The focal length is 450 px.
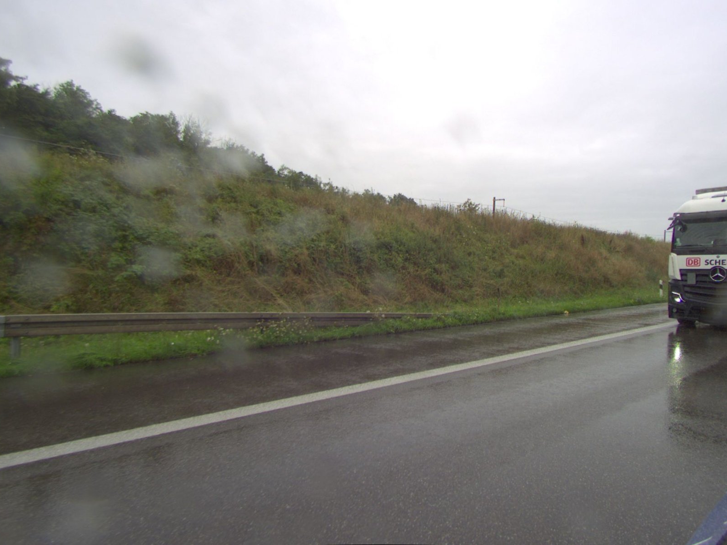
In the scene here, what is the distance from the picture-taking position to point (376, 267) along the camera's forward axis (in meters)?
16.7

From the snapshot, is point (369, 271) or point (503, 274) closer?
point (369, 271)

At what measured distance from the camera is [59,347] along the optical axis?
7.93m

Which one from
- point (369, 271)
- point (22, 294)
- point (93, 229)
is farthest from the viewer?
point (369, 271)

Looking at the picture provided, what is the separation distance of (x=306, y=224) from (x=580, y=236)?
23.5m

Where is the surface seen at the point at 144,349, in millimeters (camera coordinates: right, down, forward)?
(-3647, 1242, 7677)

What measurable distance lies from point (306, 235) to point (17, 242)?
27.2 ft

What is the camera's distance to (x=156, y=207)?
14.4 meters

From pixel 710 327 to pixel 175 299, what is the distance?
45.2 ft

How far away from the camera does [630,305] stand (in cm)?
1926

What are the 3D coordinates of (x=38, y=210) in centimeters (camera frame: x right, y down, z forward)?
(-774, -142, 1106)

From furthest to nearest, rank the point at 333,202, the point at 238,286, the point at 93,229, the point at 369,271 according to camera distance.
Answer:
the point at 333,202, the point at 369,271, the point at 238,286, the point at 93,229

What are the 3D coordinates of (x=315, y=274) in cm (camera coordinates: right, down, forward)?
(-154, 6, 1456)

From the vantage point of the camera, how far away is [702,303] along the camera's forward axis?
11.5 metres

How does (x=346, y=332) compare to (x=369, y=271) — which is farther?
(x=369, y=271)

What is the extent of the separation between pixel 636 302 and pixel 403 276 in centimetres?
1135

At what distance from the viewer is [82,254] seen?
36.1ft

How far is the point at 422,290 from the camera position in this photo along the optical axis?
1673 cm

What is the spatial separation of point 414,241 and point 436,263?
59.1 inches

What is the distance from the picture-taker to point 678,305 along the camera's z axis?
39.3 feet

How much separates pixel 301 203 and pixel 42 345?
38.1 ft

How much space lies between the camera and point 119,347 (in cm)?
749

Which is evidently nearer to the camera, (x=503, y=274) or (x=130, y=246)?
(x=130, y=246)
